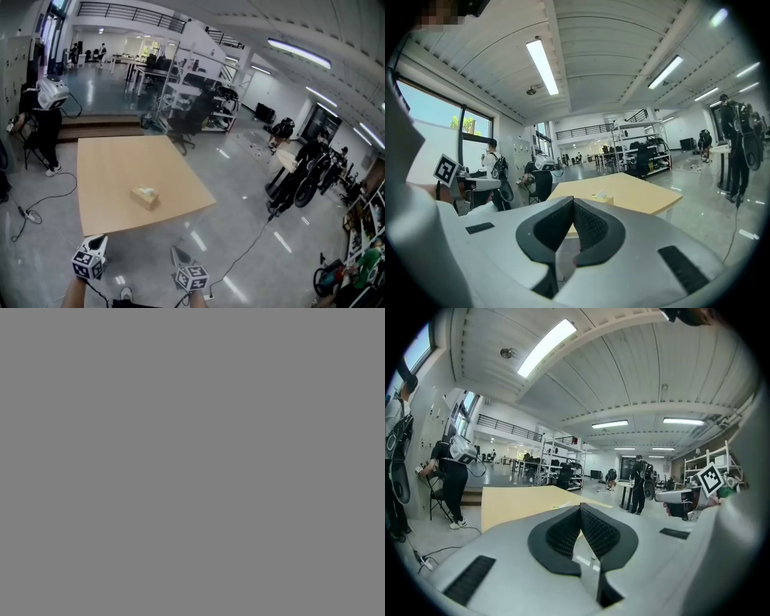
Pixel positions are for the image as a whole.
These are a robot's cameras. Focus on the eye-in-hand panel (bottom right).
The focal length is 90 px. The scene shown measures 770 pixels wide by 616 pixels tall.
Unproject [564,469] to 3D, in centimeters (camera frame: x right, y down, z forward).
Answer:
(-44.4, 26.5, 290.3)

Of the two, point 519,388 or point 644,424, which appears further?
point 644,424

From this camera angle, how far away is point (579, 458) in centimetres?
456.9

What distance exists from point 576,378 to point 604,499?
11.621 ft

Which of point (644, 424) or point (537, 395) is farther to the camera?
point (644, 424)

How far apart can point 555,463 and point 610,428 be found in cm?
392.5

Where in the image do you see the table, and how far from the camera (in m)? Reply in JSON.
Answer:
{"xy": [514, 499], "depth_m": 0.679}

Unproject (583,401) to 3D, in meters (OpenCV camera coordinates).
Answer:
(0.129, -1.583, 2.113)

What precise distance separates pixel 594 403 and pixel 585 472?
4452mm

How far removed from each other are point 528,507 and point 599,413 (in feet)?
9.072

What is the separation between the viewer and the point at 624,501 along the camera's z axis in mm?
2888

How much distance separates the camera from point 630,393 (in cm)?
157.3

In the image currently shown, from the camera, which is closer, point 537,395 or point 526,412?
point 537,395

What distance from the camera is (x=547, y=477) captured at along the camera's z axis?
2.664m

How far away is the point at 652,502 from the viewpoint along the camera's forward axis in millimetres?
2790

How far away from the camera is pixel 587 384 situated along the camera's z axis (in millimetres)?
1561

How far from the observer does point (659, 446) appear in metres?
4.146

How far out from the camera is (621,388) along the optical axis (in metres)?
1.511
